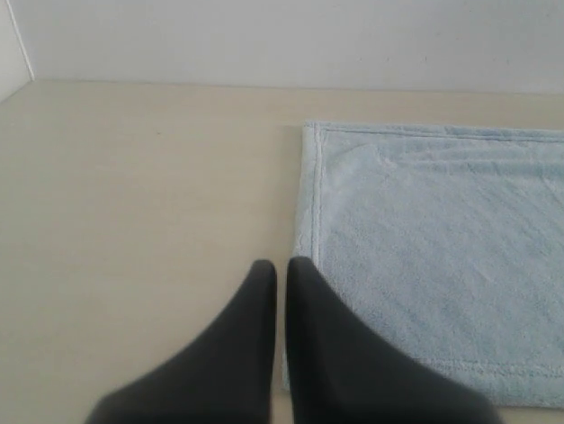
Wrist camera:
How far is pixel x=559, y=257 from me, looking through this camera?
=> 14.5 inches.
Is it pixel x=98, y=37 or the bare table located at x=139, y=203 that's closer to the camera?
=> The bare table located at x=139, y=203.
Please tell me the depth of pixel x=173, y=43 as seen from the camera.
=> 24.6 inches.
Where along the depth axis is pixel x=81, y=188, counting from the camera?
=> 17.8 inches.
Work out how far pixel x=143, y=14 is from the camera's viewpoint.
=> 23.6 inches.
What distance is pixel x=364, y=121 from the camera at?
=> 22.5 inches.
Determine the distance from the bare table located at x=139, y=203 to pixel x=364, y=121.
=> 11.9 inches.
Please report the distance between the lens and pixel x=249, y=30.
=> 23.8 inches.
